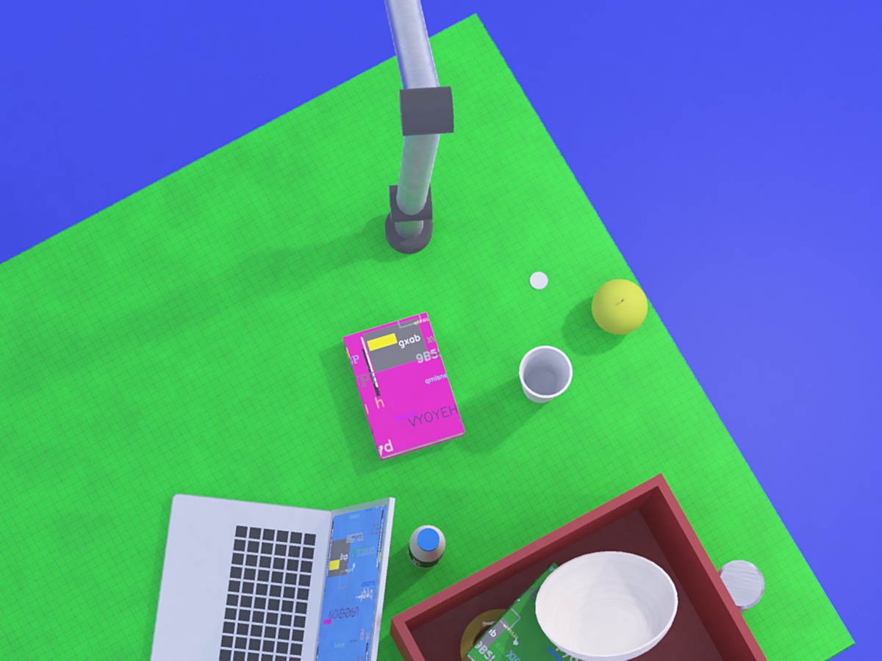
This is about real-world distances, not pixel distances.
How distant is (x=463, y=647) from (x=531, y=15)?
1.65 metres

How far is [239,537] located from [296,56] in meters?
1.40

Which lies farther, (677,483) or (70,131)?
(70,131)

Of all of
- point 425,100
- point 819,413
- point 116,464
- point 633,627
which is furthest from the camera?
point 819,413

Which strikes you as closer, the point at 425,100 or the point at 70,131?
the point at 425,100

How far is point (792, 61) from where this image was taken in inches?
169.73

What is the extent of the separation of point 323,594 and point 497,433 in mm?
333

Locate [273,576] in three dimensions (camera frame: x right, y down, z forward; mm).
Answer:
(-231, 338, 3118)

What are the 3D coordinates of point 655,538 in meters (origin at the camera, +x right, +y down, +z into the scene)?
(0.298, 0.290, 3.155)

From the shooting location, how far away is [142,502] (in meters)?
3.15

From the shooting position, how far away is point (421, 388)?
10.383ft

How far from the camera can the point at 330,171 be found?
326.1cm

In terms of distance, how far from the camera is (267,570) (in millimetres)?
3120

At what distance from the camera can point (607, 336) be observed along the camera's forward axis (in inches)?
126.83

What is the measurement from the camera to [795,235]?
4.24 m

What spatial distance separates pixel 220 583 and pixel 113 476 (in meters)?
0.21

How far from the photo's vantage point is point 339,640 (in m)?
3.02
